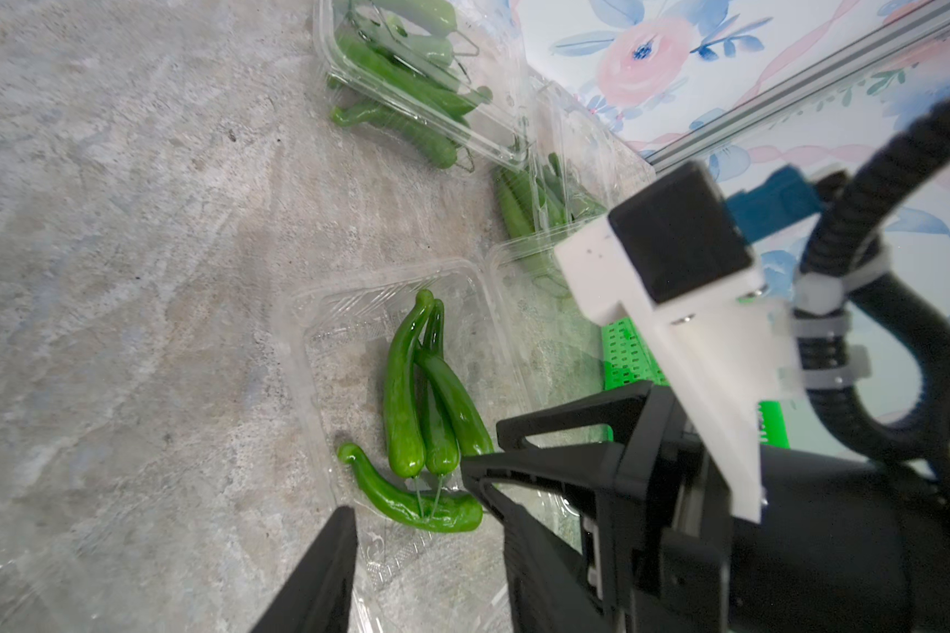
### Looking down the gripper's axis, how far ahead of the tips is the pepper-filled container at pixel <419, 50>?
0.252 m more.

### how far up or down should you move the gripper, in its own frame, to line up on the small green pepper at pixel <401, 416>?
The up/down move of the end effector in its own frame that lines it up with the small green pepper at pixel <401, 416> is 0.059 m down.

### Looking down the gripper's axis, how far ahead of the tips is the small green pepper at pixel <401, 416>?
0.101 m more.

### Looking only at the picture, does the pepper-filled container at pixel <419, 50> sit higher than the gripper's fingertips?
Yes.

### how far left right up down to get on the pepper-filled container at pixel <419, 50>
0.008 m to the left and 0.123 m up should do it.

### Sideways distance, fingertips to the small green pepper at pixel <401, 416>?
0.017 m to the left to line up with the small green pepper at pixel <401, 416>.

